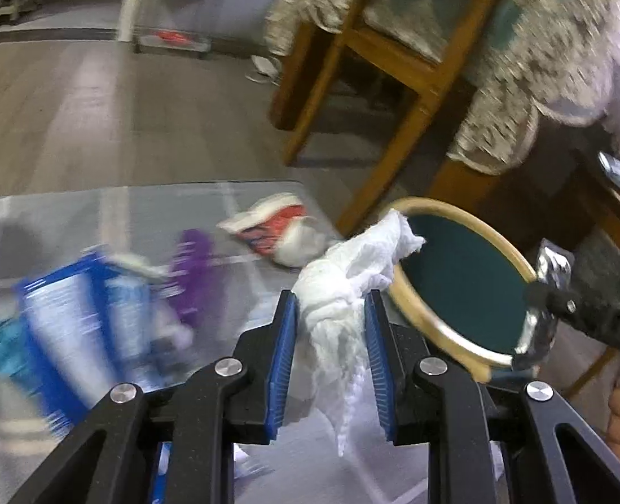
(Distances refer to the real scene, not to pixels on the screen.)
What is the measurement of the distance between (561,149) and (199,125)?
966mm

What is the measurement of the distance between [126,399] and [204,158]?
32.19 inches

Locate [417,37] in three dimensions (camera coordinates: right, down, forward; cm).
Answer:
(20.9, -41.9, 56.5)

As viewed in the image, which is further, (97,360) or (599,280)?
(599,280)

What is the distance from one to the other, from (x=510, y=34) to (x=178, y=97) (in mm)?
970

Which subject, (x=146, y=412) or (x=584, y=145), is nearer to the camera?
(x=146, y=412)

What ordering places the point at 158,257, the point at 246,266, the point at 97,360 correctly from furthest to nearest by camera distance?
the point at 246,266 → the point at 158,257 → the point at 97,360

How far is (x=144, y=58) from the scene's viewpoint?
1146 millimetres

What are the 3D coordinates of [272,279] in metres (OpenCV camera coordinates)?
(-0.034, 0.024, 0.311)

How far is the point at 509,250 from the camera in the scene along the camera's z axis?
441 mm

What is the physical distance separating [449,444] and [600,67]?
19.34 inches

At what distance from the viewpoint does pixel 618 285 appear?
3.206 ft

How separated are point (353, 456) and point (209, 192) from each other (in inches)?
11.37

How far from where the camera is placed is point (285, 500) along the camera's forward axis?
7.07 inches

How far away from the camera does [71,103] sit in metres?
0.775

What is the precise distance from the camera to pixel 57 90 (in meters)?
0.793

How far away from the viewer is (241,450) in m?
0.196

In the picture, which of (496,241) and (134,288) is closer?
(134,288)

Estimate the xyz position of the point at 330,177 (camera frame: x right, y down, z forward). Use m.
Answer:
(0.058, -0.208, 0.957)

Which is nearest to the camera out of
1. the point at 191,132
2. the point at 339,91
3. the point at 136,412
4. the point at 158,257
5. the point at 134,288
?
the point at 136,412

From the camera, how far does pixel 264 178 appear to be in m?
0.843

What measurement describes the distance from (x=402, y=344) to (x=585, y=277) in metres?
1.490

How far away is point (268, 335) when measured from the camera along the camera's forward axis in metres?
0.097
